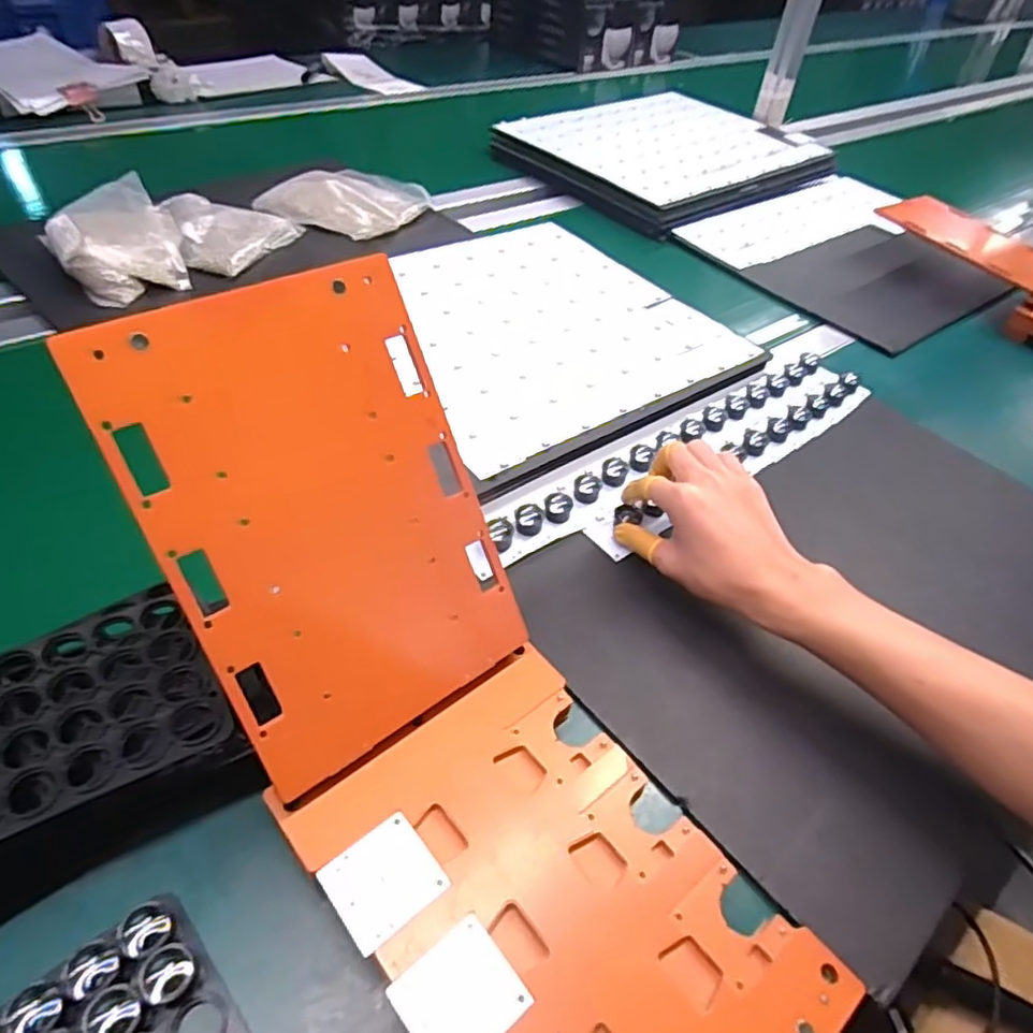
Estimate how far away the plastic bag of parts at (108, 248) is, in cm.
72.9
